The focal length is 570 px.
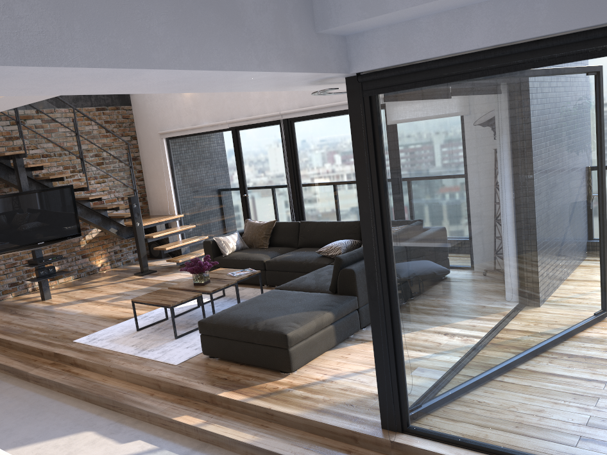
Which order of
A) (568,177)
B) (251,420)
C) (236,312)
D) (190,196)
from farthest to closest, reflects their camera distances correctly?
(190,196) > (236,312) > (251,420) > (568,177)

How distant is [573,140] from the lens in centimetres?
249

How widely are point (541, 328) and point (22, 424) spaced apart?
396cm

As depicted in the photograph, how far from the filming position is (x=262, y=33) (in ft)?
7.82

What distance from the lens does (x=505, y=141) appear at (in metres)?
2.67

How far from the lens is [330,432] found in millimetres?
3525

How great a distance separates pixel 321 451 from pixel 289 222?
4.48 meters

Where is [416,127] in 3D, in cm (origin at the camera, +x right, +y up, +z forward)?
(58, 51, 293)

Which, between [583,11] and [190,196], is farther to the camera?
[190,196]

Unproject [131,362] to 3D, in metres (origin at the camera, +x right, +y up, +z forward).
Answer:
(-1.52, -1.19, 5.01)

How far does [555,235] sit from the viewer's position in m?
2.61

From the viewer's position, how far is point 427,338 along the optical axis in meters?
3.13

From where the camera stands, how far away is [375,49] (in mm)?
2796

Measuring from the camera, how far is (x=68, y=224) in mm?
7903

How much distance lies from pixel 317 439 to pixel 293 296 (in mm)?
1759

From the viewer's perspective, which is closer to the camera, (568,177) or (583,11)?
(583,11)

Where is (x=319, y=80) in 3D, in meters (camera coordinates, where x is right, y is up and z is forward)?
(0.08, 0.79, 3.06)

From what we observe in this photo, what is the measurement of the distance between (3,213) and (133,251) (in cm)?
285

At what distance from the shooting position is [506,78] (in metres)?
2.61

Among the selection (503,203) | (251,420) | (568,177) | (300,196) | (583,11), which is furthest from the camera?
(300,196)

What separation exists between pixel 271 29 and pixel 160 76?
56cm

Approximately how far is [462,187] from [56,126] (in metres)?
6.54
